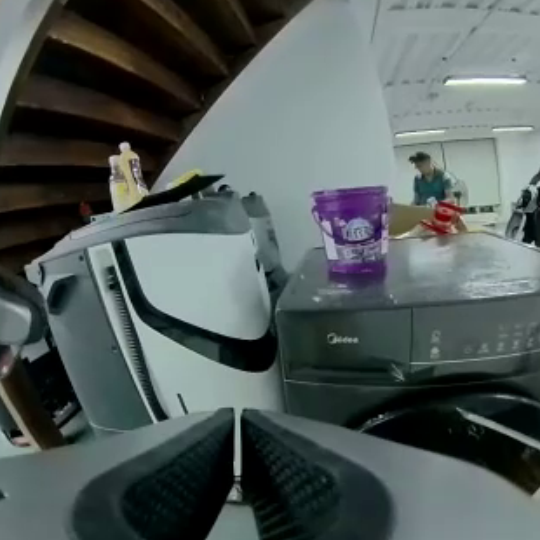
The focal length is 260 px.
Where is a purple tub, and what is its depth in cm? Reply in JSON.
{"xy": [352, 229], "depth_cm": 51.4}
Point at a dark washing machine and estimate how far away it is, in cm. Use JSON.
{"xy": [464, 370], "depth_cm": 32.8}
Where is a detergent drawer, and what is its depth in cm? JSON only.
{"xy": [340, 344], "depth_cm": 40.5}
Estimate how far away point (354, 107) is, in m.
1.488
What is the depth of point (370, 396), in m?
0.404
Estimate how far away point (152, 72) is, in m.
1.127
